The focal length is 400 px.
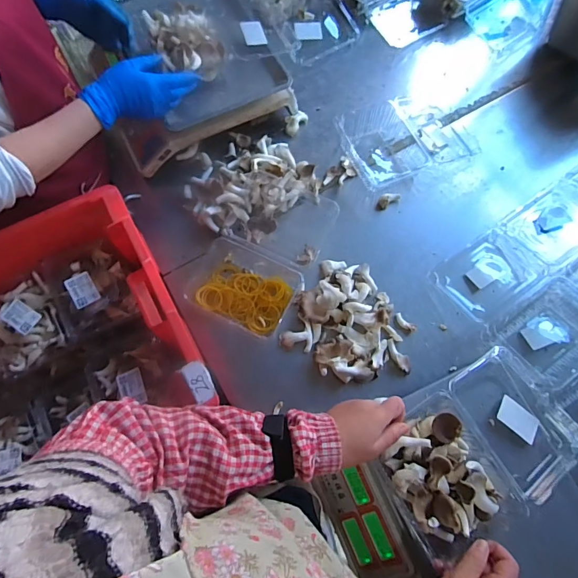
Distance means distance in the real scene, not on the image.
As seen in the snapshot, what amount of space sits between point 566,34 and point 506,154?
0.995ft

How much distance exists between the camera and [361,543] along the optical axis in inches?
21.29

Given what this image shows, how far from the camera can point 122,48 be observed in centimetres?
68.7

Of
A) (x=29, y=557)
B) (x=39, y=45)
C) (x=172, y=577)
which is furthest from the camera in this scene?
(x=39, y=45)

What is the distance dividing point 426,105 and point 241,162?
422mm

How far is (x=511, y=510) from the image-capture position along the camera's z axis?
0.480m

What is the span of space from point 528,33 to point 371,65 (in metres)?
0.371

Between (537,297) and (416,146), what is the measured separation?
358 millimetres

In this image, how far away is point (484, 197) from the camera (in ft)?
2.528

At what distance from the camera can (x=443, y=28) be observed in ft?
3.016

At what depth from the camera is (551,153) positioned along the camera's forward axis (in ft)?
3.193

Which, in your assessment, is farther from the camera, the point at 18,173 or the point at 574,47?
the point at 574,47

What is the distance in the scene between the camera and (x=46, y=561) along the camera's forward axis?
0.520ft

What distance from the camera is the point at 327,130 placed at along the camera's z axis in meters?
0.845

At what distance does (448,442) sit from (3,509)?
46.4 centimetres

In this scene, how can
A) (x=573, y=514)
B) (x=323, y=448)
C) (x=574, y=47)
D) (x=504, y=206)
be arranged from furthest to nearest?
(x=574, y=47)
(x=504, y=206)
(x=573, y=514)
(x=323, y=448)

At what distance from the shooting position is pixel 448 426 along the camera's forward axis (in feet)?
1.634

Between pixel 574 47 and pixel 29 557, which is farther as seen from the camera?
pixel 574 47

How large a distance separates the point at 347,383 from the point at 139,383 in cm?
34.1

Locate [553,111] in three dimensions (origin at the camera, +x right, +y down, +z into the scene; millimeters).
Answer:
(631, -423, 933)

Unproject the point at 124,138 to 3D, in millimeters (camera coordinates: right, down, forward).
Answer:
(-322, -296, 796)

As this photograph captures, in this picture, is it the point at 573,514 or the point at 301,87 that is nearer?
the point at 573,514

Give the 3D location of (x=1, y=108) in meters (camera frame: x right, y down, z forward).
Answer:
(-0.384, -0.242, 0.550)
